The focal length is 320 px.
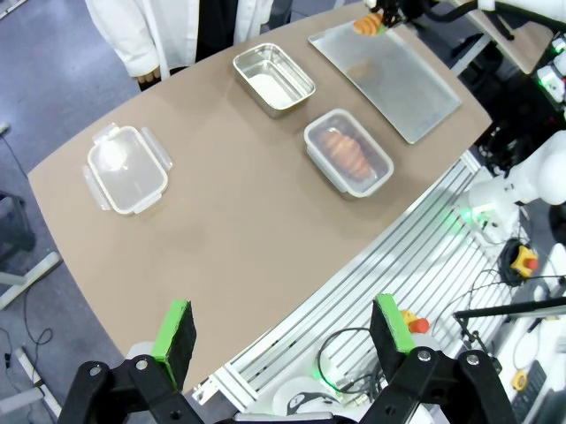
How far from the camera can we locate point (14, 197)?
4.139 feet

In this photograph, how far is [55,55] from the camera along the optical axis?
5.294 ft

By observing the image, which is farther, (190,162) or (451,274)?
(451,274)

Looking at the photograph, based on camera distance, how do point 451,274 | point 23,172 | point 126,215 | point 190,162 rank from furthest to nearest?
point 23,172 → point 451,274 → point 190,162 → point 126,215

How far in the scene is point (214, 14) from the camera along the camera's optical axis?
26.92 inches

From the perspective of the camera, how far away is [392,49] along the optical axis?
2.818 feet

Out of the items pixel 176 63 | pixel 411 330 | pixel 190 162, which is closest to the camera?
pixel 190 162

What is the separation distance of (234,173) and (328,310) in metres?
0.394

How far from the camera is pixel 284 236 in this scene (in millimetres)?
642

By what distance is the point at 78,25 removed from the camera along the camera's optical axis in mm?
1714

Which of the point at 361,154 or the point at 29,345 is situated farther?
the point at 29,345

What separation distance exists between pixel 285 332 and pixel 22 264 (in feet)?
4.888

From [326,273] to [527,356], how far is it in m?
0.807

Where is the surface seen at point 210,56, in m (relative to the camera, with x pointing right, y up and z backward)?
(-0.183, 0.407, -0.735)

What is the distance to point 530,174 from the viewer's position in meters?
0.652

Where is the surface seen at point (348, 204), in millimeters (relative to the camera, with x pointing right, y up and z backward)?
(143, 27, -686)

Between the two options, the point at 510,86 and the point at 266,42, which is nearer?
the point at 266,42

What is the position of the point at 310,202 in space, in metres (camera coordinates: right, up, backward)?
(0.059, 0.030, -0.671)

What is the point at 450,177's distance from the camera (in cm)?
93.3

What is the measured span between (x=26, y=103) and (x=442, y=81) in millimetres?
2248

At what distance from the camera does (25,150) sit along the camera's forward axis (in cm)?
142.6

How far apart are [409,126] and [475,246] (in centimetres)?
44.3

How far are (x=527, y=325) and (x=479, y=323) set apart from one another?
209 millimetres
